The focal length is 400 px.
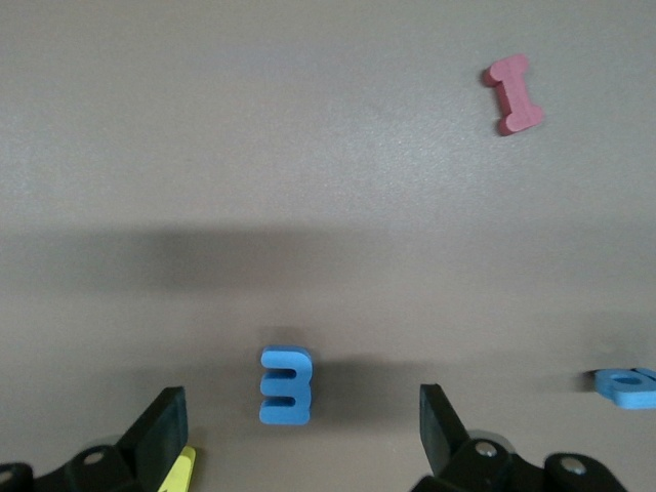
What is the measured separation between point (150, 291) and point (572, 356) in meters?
0.208

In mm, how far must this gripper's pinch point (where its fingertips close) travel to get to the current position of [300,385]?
21

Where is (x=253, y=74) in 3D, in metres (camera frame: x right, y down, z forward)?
(-0.034, -0.077, 0.176)

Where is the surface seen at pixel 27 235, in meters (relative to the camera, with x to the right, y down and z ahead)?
(-0.140, -0.006, 0.181)

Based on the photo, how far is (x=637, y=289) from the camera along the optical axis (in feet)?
0.634

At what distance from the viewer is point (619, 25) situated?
7.04 inches

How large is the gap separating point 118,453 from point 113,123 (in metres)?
0.138

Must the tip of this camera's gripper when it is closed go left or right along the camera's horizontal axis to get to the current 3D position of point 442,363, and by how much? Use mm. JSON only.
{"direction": "right", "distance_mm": 66}

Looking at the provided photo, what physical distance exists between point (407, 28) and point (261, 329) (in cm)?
15.3

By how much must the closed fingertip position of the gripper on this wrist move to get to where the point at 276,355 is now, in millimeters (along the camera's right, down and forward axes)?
(-14, -10, 19)

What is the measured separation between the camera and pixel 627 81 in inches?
7.16

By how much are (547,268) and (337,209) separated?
0.106 metres

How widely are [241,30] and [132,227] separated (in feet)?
0.332

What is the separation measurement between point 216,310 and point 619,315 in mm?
197

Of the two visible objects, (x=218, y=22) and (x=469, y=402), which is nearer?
(x=218, y=22)

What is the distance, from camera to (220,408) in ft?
0.634

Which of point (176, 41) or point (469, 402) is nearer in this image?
point (176, 41)

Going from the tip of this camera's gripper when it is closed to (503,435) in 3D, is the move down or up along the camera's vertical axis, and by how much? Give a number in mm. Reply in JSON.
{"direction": "down", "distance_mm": 35}

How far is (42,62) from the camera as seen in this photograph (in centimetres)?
17.3

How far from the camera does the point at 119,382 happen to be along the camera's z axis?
190 millimetres

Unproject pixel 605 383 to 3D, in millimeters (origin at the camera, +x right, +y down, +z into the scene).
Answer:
(131, 65, 187)

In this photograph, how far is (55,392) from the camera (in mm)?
189

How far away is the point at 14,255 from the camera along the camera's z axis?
0.182 metres

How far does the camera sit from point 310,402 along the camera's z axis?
0.606 ft
